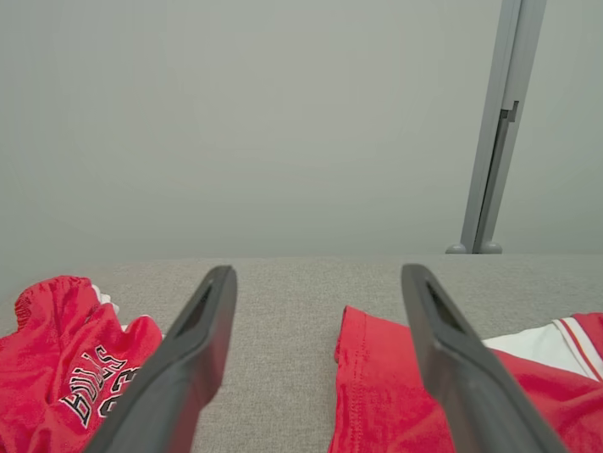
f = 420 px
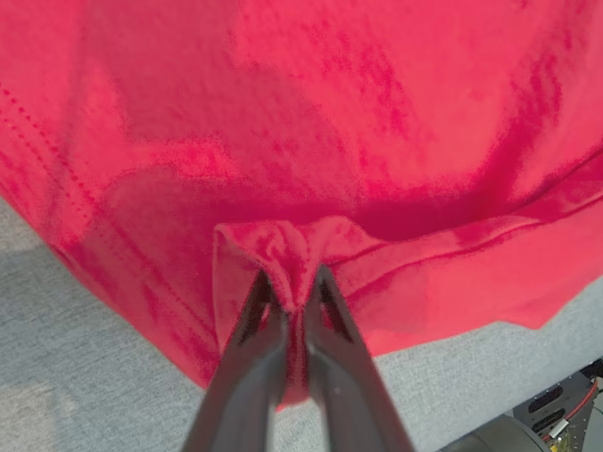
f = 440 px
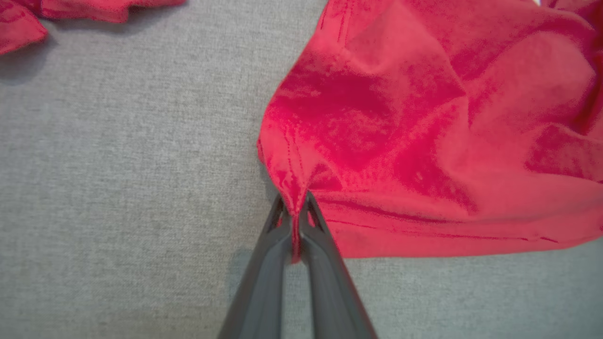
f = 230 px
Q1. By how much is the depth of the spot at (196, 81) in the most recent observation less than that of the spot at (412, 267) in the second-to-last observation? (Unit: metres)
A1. 0.025

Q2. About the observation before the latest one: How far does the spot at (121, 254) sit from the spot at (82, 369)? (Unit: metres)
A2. 0.046

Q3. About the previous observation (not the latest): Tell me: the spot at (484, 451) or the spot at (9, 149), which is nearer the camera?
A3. spot at (9, 149)

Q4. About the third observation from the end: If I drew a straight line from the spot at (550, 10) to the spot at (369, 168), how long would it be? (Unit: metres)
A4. 0.368

